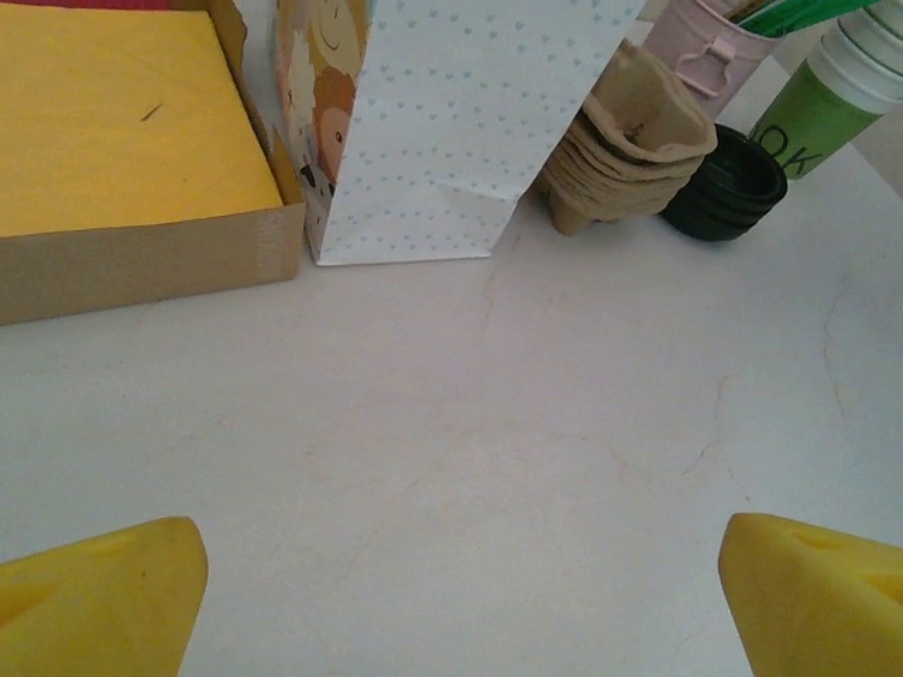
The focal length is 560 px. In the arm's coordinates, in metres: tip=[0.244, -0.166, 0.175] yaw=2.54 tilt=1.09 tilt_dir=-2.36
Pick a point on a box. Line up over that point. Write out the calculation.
Box: at (54, 274)
Spot straight below the gripper: (329, 646)
Offset right in the image ≈ -0.136 m
Offset up in the image ≈ 0.129 m
Image right, in the arm's axes = (cos(yaw), sin(yaw)) = (cos(2.54), sin(2.54)) = (-0.824, 0.566)
Image up, in the arm's axes = (-sin(yaw), cos(yaw)) = (-0.566, -0.824)
Move = offset right × image right + offset up × image up = -0.136 × (-0.824, 0.566) + 0.129 × (-0.566, -0.824) = (0.039, -0.183) m
Goal = tip + move = (0.244, -0.166) + (0.039, -0.183) = (0.283, -0.349) m
Length of the move = √(0.039² + (-0.183)²) = 0.187 m
Lined up to begin with (within 0.02 m)? 0.187 ≥ 0.02, so no
